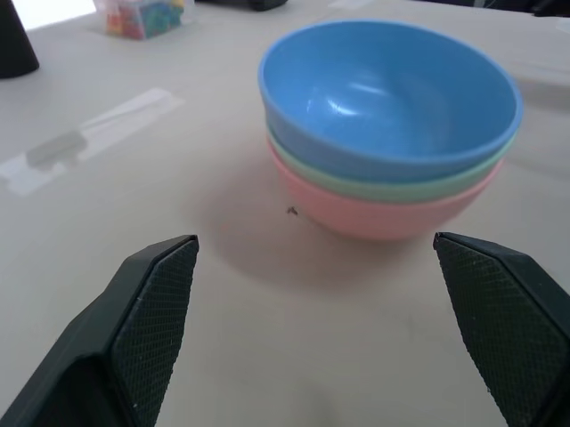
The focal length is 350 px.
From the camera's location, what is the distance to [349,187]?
16.5 cm

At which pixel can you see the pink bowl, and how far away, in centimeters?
[375,213], 17.1 centimeters

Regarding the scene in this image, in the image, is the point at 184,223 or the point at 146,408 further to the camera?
the point at 184,223

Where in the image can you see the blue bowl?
(382, 99)

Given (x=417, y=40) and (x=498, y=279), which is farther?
(x=417, y=40)

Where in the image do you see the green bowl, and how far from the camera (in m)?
(392, 183), 0.158 m

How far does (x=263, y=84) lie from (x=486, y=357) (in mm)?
163

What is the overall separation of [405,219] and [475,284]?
0.095m

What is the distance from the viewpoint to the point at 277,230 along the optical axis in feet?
0.767

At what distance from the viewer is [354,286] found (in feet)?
0.656

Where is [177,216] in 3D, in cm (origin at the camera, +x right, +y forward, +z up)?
(-7.6, 25.1, 0.0)

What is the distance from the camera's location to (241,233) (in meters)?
0.234

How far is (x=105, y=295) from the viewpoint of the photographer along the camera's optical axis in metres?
0.066

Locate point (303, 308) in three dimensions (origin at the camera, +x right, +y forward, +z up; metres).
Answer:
(0.010, 0.192, -0.051)

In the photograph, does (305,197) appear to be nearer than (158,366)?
No

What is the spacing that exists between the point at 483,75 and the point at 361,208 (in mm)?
124

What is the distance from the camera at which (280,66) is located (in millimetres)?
222

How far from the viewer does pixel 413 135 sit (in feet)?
0.808

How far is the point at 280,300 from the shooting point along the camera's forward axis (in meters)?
0.197

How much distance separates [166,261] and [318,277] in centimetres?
13.9
